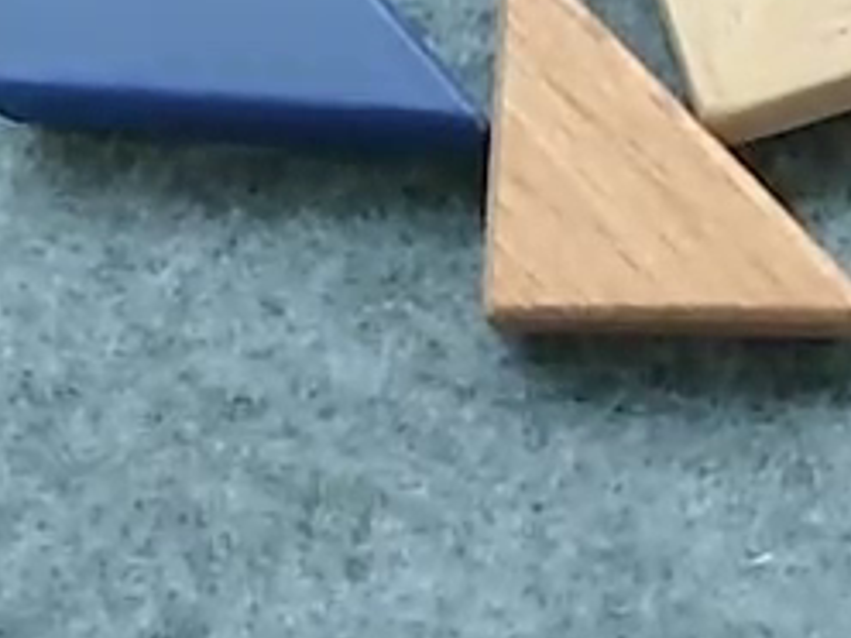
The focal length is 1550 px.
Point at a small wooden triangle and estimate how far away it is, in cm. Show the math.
Pixel: (633, 224)
Edges: (500, 328), (703, 128)
Apparent size = √((703 - 500)² + (328 - 128)²) = 285 px
Actual size ≈ 2.4 cm
Depth = focal length · actual size / apparent size = 1550 · 2.4 / 285 = 13.1 cm
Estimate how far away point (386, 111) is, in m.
0.134
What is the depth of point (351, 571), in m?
0.140
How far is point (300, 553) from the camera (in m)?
0.140
